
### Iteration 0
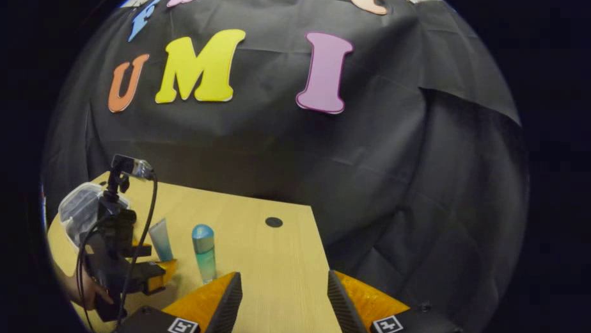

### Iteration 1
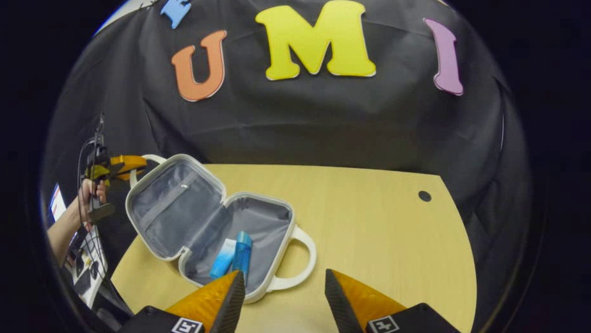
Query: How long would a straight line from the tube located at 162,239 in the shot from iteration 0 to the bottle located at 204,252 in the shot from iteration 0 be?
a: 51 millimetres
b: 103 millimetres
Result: b
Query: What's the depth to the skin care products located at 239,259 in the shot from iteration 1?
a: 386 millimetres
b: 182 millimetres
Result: a
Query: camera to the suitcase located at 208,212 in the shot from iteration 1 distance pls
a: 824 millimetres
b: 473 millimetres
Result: b
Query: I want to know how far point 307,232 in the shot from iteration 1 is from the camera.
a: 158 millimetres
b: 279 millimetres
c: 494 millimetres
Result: c
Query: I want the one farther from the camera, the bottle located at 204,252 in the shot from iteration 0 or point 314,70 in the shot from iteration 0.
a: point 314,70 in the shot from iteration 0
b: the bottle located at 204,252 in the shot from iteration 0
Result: a
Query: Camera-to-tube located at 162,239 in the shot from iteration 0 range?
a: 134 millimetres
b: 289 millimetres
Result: b
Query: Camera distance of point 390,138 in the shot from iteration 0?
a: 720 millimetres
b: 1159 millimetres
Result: a
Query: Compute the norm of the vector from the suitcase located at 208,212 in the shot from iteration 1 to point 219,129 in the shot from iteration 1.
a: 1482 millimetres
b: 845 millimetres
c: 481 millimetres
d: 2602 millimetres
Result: c
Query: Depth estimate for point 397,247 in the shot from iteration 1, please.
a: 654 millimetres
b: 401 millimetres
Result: b
